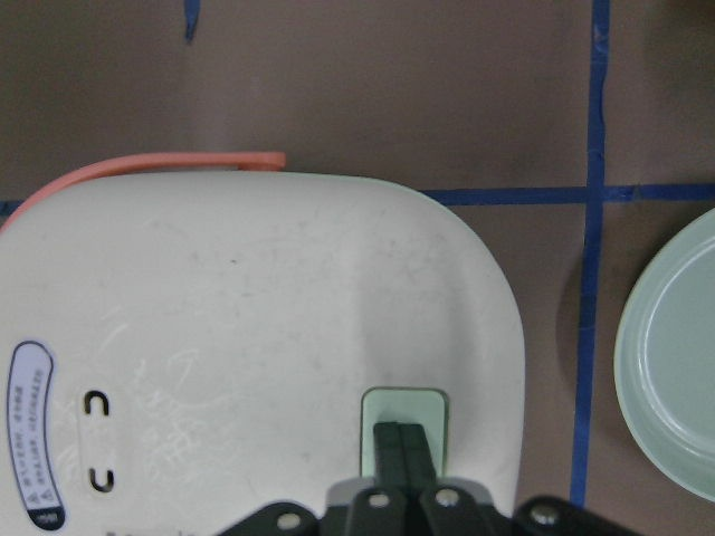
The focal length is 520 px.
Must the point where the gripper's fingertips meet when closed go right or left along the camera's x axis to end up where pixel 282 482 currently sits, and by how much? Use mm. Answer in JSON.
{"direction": "left", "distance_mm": 36}

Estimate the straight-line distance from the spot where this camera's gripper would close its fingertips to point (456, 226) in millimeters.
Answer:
74

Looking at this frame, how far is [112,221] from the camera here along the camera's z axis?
0.157 metres

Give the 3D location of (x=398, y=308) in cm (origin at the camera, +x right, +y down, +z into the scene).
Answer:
(1.0, 1.3, 15.0)

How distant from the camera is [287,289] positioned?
0.496 feet

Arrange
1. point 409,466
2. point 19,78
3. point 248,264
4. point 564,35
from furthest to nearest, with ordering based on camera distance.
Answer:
1. point 19,78
2. point 564,35
3. point 248,264
4. point 409,466

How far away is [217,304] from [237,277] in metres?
0.010

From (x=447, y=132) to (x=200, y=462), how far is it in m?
0.235

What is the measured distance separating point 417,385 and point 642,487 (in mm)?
280

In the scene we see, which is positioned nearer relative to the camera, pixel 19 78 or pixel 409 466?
pixel 409 466

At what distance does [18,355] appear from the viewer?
15.9cm

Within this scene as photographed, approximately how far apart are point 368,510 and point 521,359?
75mm

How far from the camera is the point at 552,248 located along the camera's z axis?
32.3 cm

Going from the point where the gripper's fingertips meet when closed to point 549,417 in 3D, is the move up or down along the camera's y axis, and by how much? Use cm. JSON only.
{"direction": "down", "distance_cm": 4.1}

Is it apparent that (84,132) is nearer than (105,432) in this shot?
No

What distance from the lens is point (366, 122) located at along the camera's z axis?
0.319m

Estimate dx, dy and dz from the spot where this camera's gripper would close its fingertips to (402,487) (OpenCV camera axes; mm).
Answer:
(-2, -7, -37)

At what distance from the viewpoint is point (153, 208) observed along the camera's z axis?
15.6 centimetres

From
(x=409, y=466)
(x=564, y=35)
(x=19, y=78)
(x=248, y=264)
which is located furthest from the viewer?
(x=19, y=78)

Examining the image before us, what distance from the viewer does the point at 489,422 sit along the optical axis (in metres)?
0.157

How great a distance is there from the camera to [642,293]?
11.96 inches

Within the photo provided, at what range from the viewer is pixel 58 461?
16.3cm

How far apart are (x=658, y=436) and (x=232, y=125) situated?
330 mm

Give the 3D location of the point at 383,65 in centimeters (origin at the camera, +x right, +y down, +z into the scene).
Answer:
(1.2, -12.1, 31.3)

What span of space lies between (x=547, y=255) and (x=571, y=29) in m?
0.134

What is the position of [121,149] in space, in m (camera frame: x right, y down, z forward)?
(-0.156, -0.074, 0.331)

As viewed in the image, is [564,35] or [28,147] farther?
[28,147]
